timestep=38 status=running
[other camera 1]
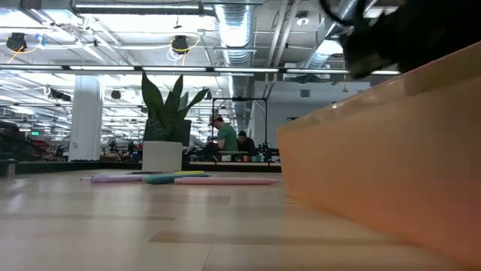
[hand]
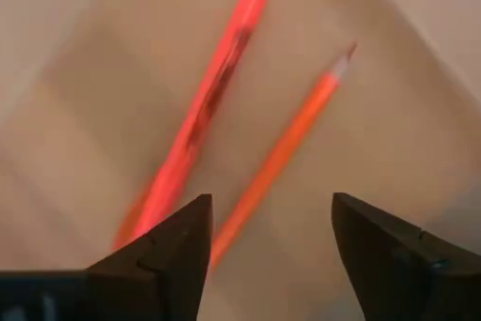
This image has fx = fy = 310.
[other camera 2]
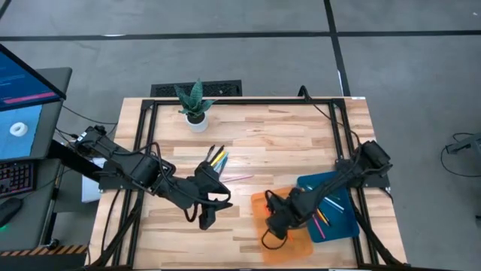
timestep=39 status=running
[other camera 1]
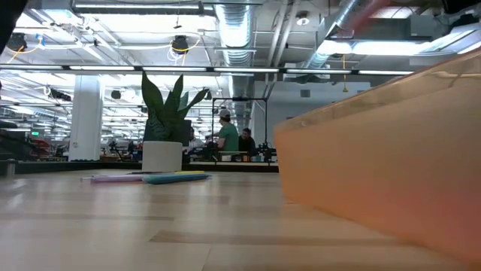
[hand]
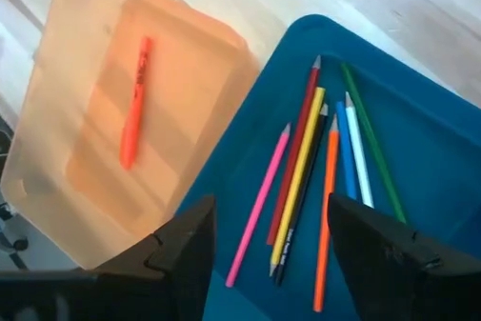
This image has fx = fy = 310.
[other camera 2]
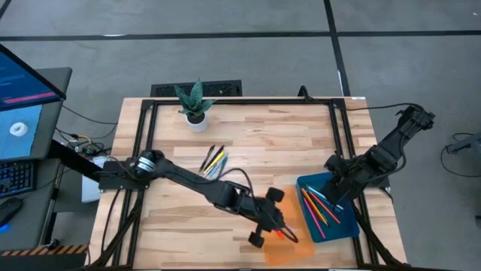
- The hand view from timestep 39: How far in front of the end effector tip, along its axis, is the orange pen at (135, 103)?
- 22.2 cm
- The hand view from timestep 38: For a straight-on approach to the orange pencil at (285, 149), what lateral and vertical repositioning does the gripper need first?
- right 0.8 cm, up 1.0 cm
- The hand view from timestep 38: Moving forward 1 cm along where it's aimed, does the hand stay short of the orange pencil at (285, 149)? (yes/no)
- yes
